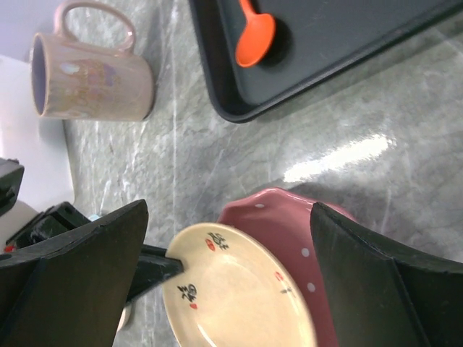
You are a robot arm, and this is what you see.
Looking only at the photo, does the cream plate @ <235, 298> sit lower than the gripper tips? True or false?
True.
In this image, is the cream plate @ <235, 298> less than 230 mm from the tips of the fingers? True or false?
True.
